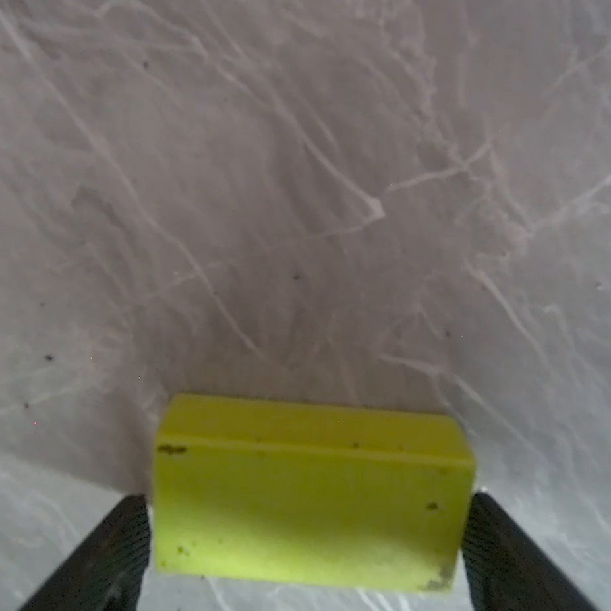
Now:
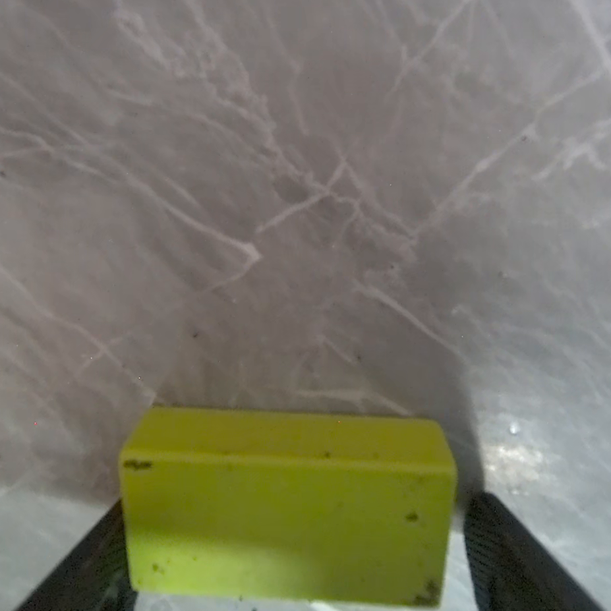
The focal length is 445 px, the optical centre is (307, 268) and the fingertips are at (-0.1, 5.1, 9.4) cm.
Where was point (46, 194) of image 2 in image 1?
[186, 97]
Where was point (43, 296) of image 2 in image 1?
[151, 202]
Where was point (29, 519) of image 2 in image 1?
[66, 430]
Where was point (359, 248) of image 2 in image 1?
[479, 229]
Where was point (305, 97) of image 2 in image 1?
[471, 71]
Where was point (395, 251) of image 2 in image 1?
[511, 240]
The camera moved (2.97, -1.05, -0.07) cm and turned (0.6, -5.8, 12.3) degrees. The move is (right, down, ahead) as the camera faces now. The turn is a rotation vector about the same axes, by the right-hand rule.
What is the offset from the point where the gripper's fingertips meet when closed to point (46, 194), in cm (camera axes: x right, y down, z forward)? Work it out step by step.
In image 1: (186, 97)
Lens distortion: small
With the camera's turn undone = (186, 97) rotated by (-0.6, 5.8, -12.3) degrees = (201, 131)
Parallax in x = 201 - 46 = 155 px
Pixels from centre = 201 - 307 = -106 px
Depth = (focal length · move right - pixels from centre · move ahead) / parallax = (445 · 2.97 - (-106) · (-0.07)) / 155 = (1321.65 - 7.42) / 155 = 1314.23 / 155 = 8.5 cm
Right of the camera = (x - centre x) · depth / focal length = (46 - 307) · 8.5 / 445 = -5.0 cm
Down from the camera = (y - centre y) · depth / focal length = (194 - 268) · 8.5 / 445 = -1.4 cm
Offset = (right, down, depth) - fingertips = (-5.0, -1.4, 8.5) - (-0.1, 5.1, 9.4) = (-4.9, -6.5, -0.9) cm
Between the fingers? no
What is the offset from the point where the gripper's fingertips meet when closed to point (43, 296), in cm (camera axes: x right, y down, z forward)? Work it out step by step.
In image 1: (151, 202)
Lens distortion: small
With the camera's turn undone = (151, 202) rotated by (-0.6, 5.8, -12.3) degrees = (190, 238)
Parallax in x = 190 - 43 = 147 px
Pixels from centre = 190 - 307 = -117 px
Depth = (focal length · move right - pixels from centre · move ahead) / parallax = (445 · 2.97 - (-117) · (-0.07)) / 147 = (1321.65 - 8.19) / 147 = 1313.46 / 147 = 8.9 cm
Right of the camera = (x - centre x) · depth / focal length = (43 - 307) · 8.9 / 445 = -5.3 cm
Down from the camera = (y - centre y) · depth / focal length = (296 - 268) · 8.9 / 445 = 0.6 cm
Offset = (right, down, depth) - fingertips = (-5.3, 0.6, 8.9) - (-0.1, 5.1, 9.4) = (-5.2, -4.5, -0.5) cm
Between the fingers? no
